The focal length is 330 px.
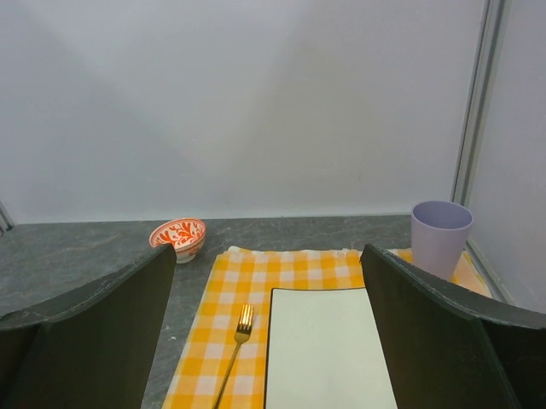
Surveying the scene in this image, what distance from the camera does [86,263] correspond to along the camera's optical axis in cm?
71.1

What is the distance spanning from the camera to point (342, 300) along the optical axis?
0.520 meters

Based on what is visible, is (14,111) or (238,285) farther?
(14,111)

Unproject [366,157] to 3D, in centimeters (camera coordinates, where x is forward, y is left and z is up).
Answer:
(72.9, -20.7, 10.5)

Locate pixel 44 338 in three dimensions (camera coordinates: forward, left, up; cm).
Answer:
(6.5, 4.5, -2.6)

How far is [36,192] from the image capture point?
87.7cm

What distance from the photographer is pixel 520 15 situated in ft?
1.705

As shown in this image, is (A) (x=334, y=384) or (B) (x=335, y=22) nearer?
(A) (x=334, y=384)

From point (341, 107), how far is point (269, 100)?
0.493 ft

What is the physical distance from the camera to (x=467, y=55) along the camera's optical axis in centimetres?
61.5

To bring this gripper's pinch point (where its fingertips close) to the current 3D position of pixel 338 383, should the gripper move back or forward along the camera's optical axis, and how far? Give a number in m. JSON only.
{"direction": "forward", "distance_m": 0.258}

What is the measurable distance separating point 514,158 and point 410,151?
20.1cm

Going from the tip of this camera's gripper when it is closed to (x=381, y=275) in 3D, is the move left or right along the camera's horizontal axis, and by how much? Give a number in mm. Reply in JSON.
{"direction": "right", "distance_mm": 43}

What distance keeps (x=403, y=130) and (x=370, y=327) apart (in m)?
0.419

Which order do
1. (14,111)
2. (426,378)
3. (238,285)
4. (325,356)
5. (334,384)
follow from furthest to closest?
(14,111) > (238,285) > (325,356) > (334,384) > (426,378)

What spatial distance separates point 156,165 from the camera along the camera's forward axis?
0.798m

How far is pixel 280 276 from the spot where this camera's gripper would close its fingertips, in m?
0.468

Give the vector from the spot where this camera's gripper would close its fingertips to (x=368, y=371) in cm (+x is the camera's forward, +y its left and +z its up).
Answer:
(26.6, -12.3, -18.8)

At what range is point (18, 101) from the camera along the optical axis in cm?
76.0

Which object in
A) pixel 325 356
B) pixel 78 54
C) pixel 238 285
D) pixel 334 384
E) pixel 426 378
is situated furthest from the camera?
pixel 78 54

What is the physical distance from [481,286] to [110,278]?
58.2 cm

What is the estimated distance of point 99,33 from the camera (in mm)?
667

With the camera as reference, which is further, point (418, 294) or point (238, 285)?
point (238, 285)

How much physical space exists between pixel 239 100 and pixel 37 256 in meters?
0.583

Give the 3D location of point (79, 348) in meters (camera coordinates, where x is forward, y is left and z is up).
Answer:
(0.077, 0.045, -0.033)

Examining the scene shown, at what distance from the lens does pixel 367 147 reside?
2.356 ft

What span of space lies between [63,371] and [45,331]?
12mm
